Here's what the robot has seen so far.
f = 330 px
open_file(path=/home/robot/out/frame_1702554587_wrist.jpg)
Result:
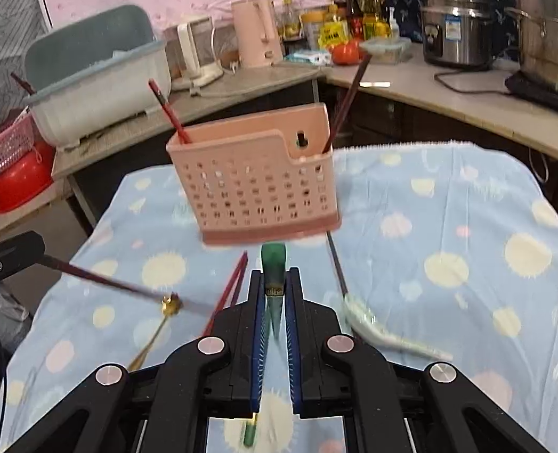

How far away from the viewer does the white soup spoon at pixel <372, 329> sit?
27.7 centimetres
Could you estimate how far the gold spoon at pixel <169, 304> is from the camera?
35.3 centimetres
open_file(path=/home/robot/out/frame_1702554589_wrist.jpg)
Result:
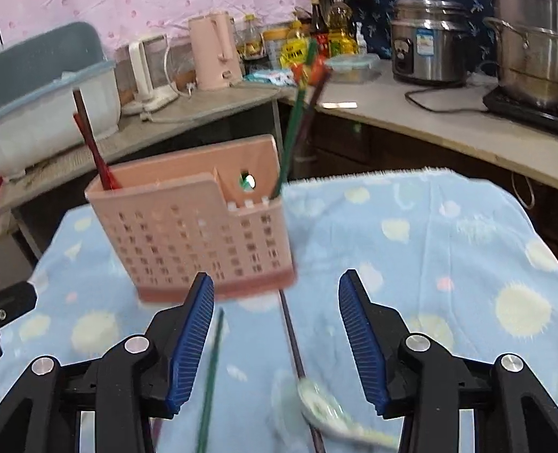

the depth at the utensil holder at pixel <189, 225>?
28.9 centimetres
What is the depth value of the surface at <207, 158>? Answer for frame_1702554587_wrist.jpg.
35.5 centimetres
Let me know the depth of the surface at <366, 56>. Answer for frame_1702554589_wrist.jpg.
93.2 centimetres
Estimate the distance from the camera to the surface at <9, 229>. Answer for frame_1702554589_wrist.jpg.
57.7 centimetres
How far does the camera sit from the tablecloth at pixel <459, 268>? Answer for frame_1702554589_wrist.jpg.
31.3 centimetres
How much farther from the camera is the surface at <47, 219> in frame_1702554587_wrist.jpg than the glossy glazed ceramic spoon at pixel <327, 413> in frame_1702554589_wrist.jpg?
47.4 centimetres
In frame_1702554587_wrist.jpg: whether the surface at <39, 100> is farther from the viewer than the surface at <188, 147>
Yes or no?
yes
